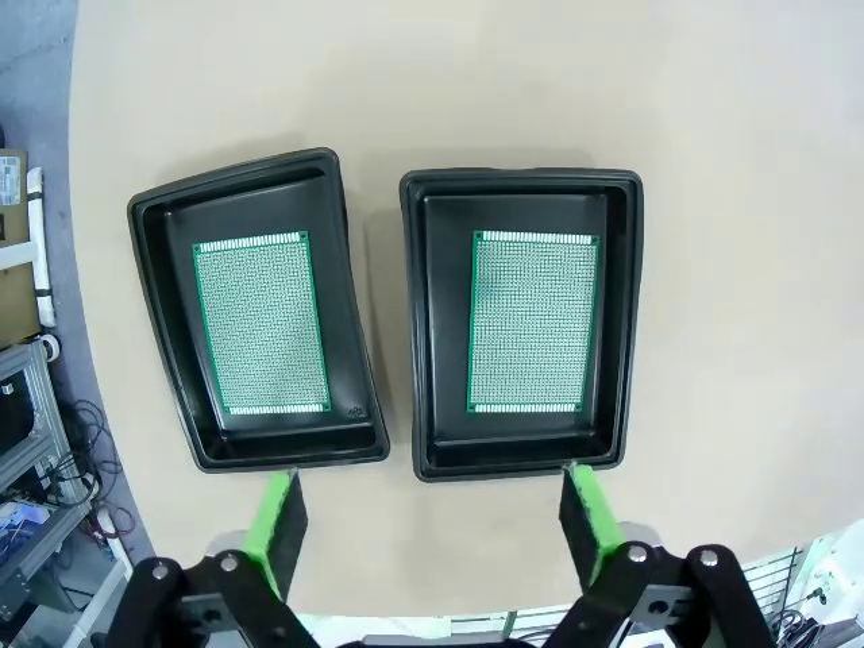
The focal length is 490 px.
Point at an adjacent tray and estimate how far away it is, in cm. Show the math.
Location: (456, 209)
Edges: (414, 326), (635, 316)
Size in the image = √((635 - 414)² + (326 - 316)²) = 221 px
True size ≈ 13.2 cm
Distance = focal length · true size / size in the image = 490 · 13.2 / 221 = 29.3 cm
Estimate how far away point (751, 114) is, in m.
0.267
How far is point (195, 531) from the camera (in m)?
0.351
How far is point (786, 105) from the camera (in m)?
0.264
